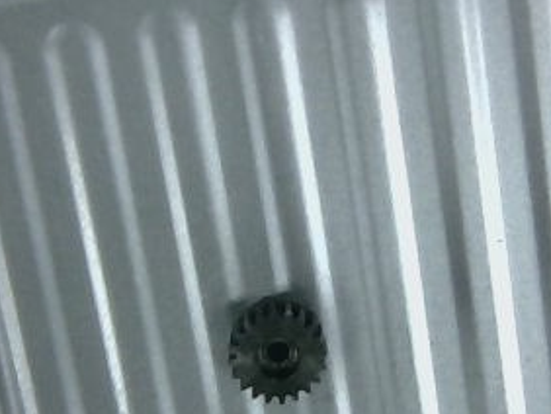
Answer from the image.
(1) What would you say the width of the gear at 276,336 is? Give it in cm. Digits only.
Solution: 2.0
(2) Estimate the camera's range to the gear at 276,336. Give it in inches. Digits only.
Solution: 7.6
